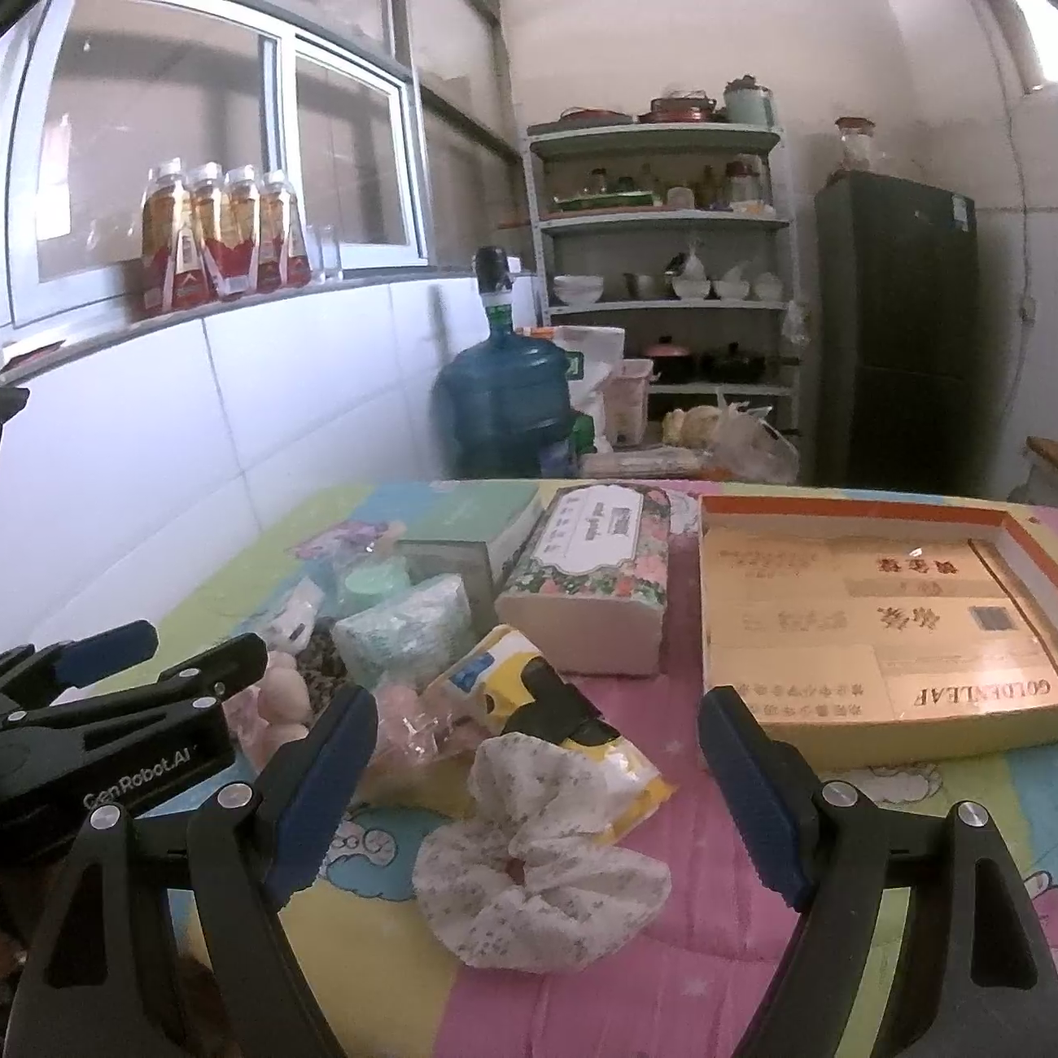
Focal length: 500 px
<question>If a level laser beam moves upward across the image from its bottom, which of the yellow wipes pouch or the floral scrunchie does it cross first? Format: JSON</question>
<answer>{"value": "the floral scrunchie"}</answer>
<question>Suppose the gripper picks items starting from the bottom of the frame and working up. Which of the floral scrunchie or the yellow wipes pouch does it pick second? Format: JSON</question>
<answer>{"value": "the yellow wipes pouch"}</answer>
